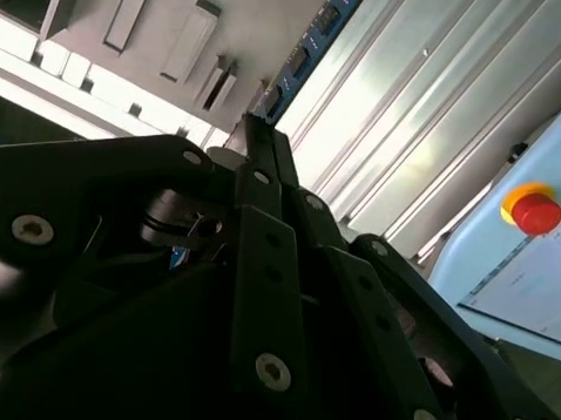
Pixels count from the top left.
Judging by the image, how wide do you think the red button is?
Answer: 1.1in
